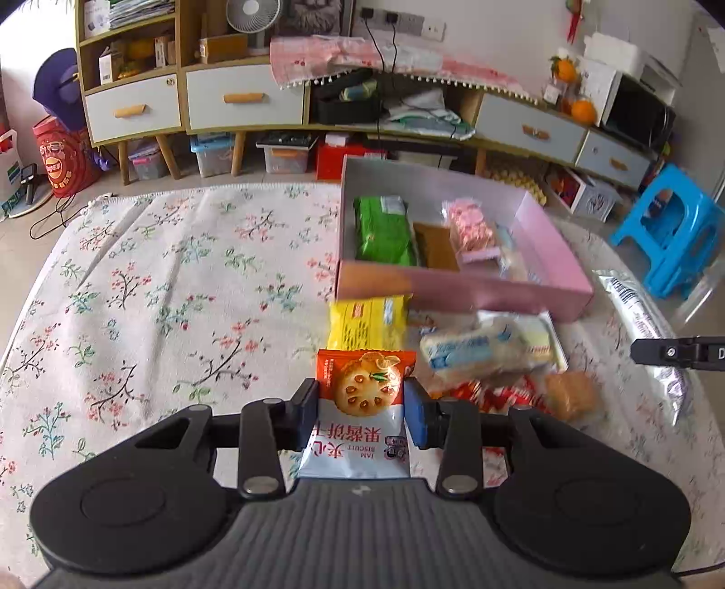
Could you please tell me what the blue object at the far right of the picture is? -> A small blue stool.
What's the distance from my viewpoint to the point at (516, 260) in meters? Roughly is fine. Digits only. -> 0.32
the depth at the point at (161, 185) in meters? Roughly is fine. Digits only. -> 0.98
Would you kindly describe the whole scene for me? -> A black gripper is holding a red and white snack packet above a table covered with a floral cloth. Other packets lie nearby, some of them inside an open pink box, and another gripper holds a silvery packet at the right. Behind the table is a low cabinet with drawers, with a fan and various household items on and around it.
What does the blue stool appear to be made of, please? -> It looks like plastic.
